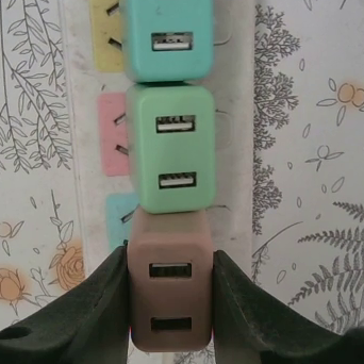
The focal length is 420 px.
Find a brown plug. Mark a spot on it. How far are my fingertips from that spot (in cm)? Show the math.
Where the fingertips would meet: pixel (171, 257), depth ≈ 14.9 cm
Brown plug: pixel (169, 295), depth ≈ 12.4 cm
Ahead = object depth − fingertip depth = 12.4 − 14.9 = -2.5 cm
Right of the fingertips ≈ 0.0 cm
Down from the fingertips ≈ 0.8 cm
Total distance = √(ahead² + right² + down²) = √((-2.5)² + 0.0² + 0.8²) = 2.6 cm
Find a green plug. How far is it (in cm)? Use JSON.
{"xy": [169, 148], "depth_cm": 13.1}
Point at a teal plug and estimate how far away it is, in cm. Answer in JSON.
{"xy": [165, 13], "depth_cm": 12.0}
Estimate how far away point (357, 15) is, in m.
0.20
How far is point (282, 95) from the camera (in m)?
0.21
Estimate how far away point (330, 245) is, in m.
0.24
